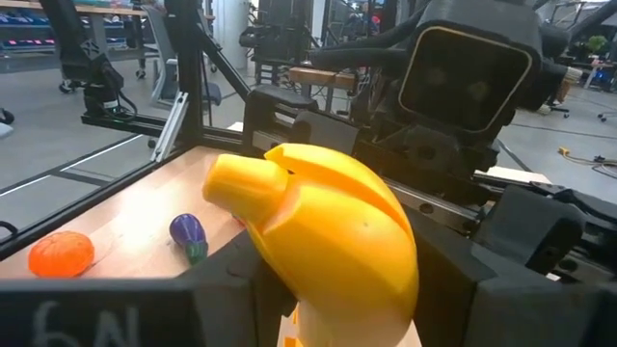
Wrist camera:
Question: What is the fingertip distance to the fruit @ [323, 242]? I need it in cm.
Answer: Approximately 4.4 cm.

